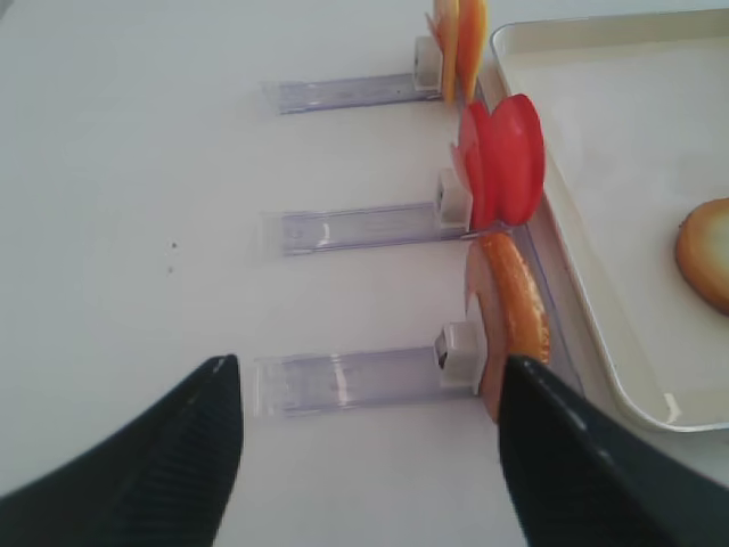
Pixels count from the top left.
Identify whichever of the point at [685, 358] and the point at [583, 27] lies farther from the camera. Answer: point at [583, 27]
Is the camera closer to the point at [464, 385] than to the point at [164, 90]? Answer: Yes
what depth is the point at [459, 206] at
Answer in inches. Number only. Answer: 14.7
